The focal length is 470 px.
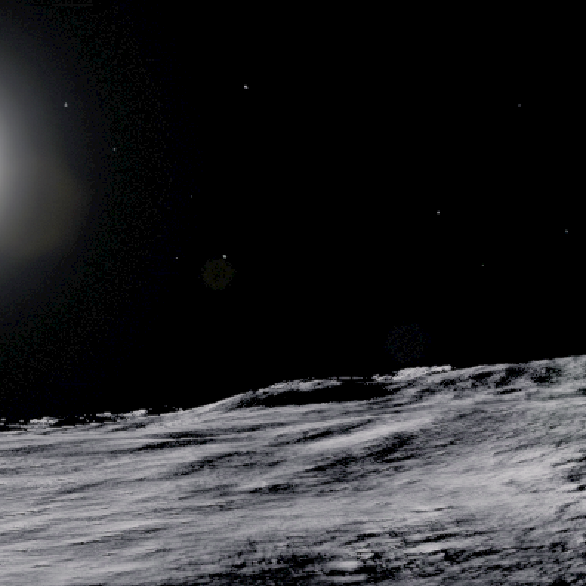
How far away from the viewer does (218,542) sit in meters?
19.7

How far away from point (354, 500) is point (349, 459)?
52.6 feet

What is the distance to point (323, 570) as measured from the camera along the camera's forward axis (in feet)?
52.9

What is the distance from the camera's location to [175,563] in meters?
17.2

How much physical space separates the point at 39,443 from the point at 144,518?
211 feet

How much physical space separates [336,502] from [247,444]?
125ft

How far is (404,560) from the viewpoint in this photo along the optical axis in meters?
16.8

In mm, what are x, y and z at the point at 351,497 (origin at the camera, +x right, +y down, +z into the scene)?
(3507, 12470, 27780)

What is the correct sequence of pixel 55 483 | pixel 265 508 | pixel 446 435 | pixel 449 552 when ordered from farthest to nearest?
pixel 446 435, pixel 55 483, pixel 265 508, pixel 449 552

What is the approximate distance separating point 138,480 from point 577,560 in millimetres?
32282

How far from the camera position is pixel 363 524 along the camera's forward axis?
71.3 feet

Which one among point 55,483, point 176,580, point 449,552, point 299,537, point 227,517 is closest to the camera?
point 176,580

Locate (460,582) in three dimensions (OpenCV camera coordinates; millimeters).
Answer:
(5347, 9326, 14682)

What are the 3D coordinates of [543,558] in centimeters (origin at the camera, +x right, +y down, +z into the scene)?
(887, 953, 1631)

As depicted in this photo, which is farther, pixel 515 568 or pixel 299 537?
pixel 299 537

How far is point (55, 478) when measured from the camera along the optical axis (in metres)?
43.1

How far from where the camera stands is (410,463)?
38.2 meters

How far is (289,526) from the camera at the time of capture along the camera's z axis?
21945mm

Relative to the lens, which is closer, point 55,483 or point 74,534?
point 74,534

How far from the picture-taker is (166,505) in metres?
27.7

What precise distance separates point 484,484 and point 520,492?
10.0 ft

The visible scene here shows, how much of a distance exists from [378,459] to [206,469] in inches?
603

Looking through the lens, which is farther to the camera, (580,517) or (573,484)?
(573,484)
